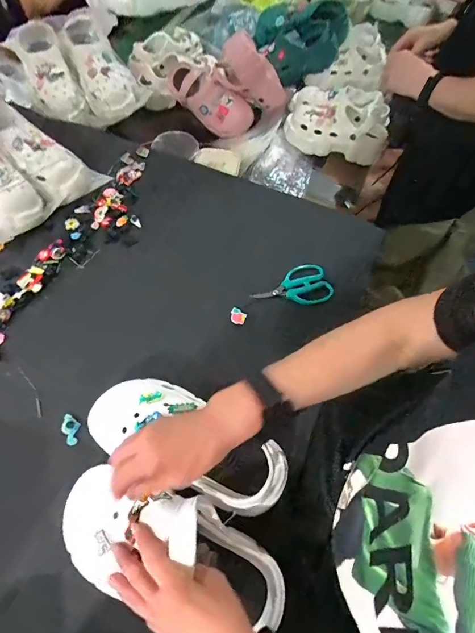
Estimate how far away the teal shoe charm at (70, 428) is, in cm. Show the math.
Endpoints: (73, 415), (67, 445)
True span ≈ 4.5 cm
Apparent span = √((73 − 67)² + (445 − 415)²) = 31 px
Focal length ≈ 370 px
Distance from the camera = focal length × true span ÷ apparent span = 370 × 4.5 ÷ 31 = 53.7 cm
